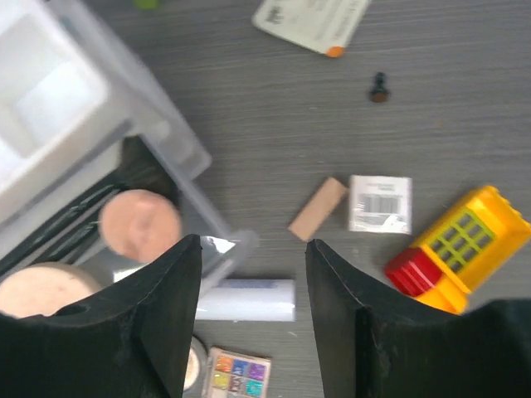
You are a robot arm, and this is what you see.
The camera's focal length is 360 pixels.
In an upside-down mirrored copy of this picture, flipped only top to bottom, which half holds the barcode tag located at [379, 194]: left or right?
Right
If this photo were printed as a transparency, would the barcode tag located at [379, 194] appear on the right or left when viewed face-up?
Right
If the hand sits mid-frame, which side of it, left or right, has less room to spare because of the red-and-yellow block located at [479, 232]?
Right
